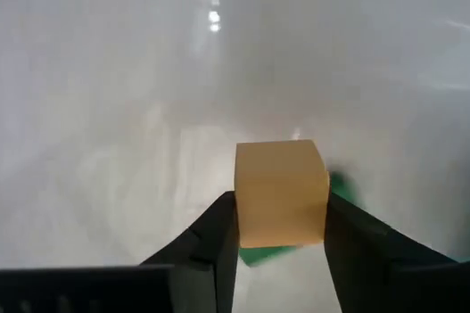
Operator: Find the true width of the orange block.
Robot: 0.030 meters
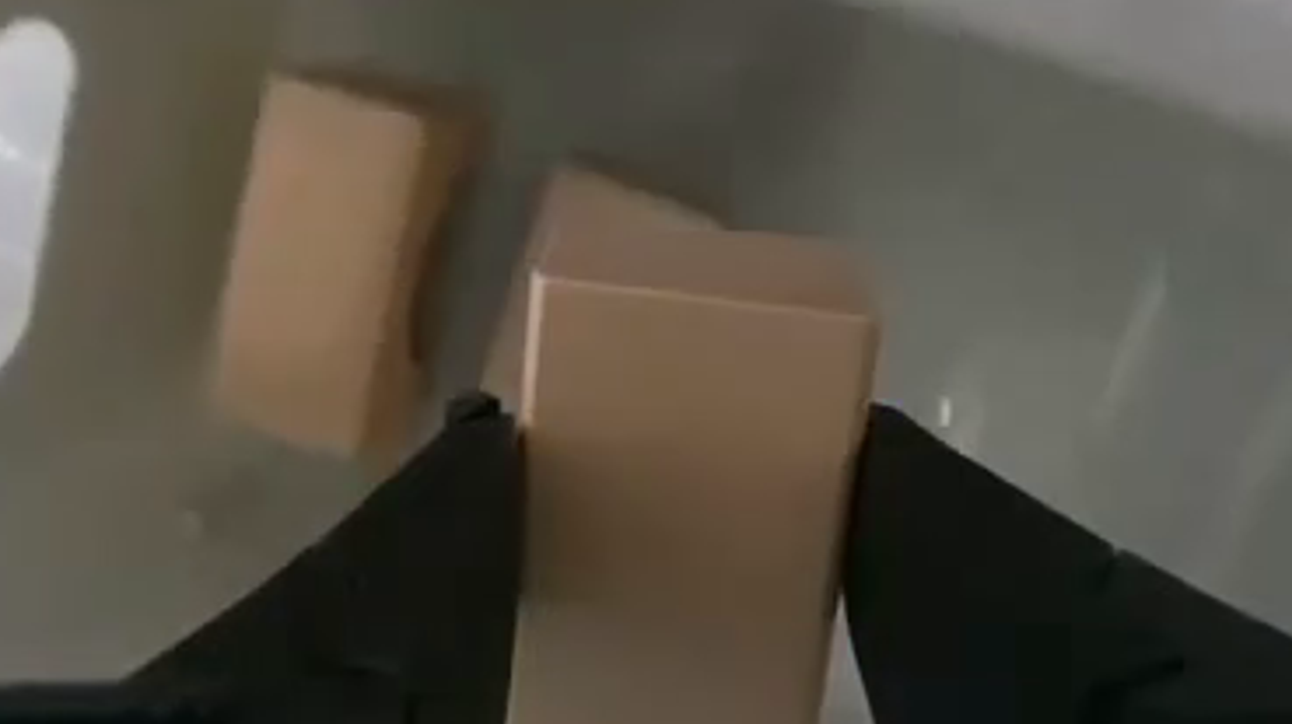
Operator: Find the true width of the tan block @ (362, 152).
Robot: 0.031 meters
